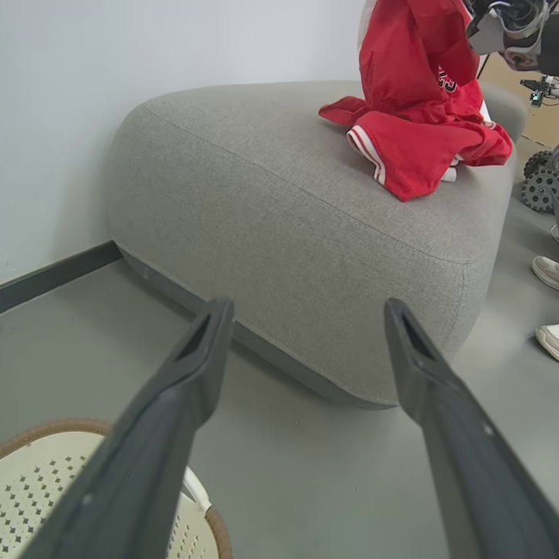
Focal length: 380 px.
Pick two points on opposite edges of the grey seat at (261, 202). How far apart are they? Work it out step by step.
Real size ≈ 53.5 cm
Edges: (116, 135), (482, 305)
Apparent size = √((482 - 116)² + (305 - 135)²) = 404 px
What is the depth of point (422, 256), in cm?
42.0
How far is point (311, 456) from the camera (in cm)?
54.6
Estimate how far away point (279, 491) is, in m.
0.494
